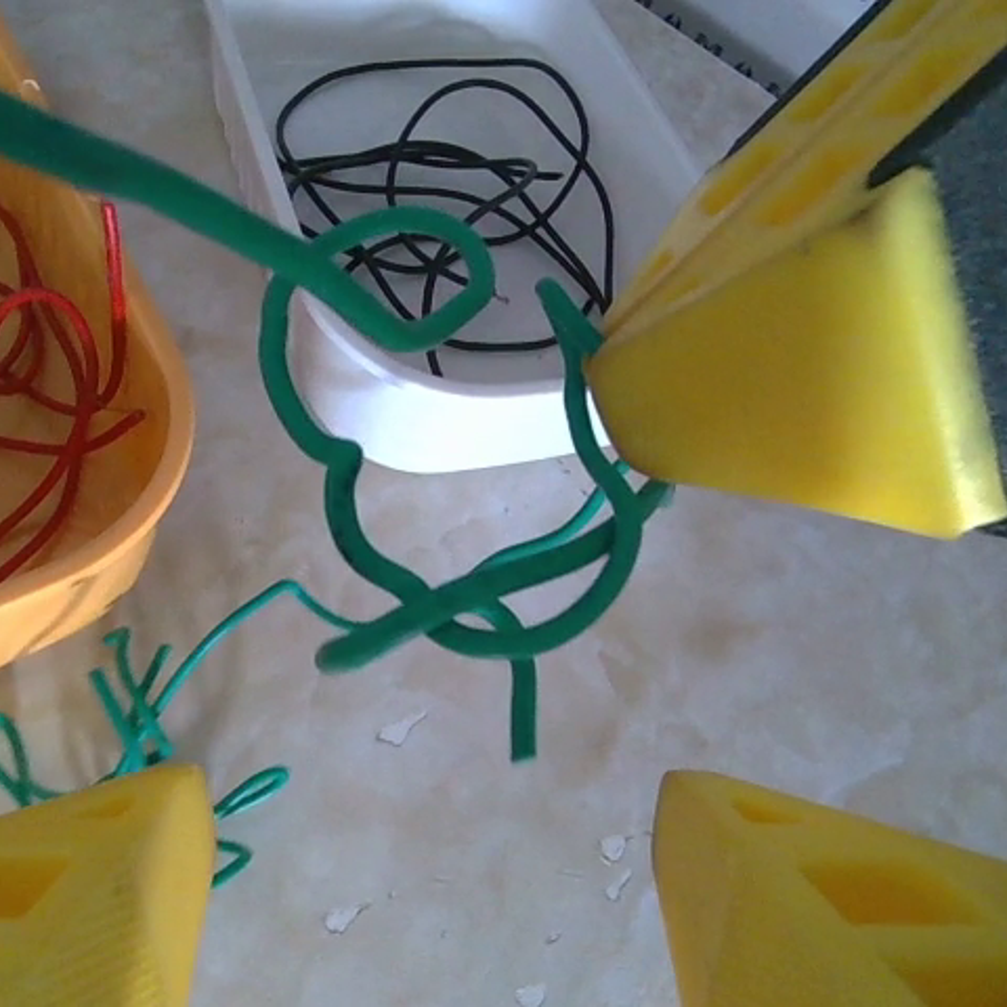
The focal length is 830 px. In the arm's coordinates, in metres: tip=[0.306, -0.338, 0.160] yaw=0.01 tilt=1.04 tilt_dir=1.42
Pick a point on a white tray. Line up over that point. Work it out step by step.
White tray: at (494, 410)
Going straight down, the gripper lands at: (280, 931)
Error right in the image ≈ 0.039 m
Error up in the image ≈ 0.129 m
Image right, in the arm's axes = (cos(yaw), sin(yaw)) = (cos(0.01), sin(0.01)) = (1.000, 0.010)
Image up, in the arm's axes = (-sin(yaw), cos(yaw)) = (-0.010, 1.000)
Move = error right × image right + error up × image up = 0.039 × (1.000, 0.010) + 0.129 × (-0.010, 1.000) = (0.038, 0.129) m
Target = tip + move = (0.306, -0.338) + (0.038, 0.129) = (0.344, -0.209) m
Length of the move = √(0.038² + 0.129²) = 0.134 m
Lined up before the move (within 0.02 m)? 0.134 ≥ 0.02, so no
